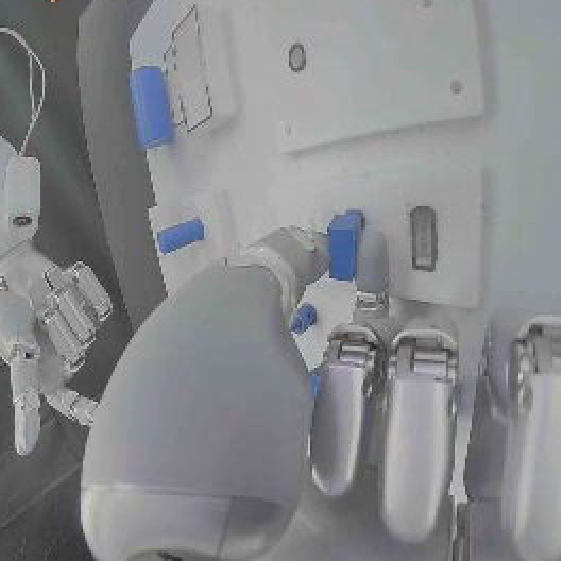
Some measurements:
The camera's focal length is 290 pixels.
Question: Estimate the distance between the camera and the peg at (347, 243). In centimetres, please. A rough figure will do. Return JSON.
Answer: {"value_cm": 12}

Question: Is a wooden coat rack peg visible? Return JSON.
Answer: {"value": false}

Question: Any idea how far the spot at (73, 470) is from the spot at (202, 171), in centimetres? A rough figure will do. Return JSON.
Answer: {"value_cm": 114}

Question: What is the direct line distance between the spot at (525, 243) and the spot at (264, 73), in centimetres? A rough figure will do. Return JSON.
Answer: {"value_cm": 15}

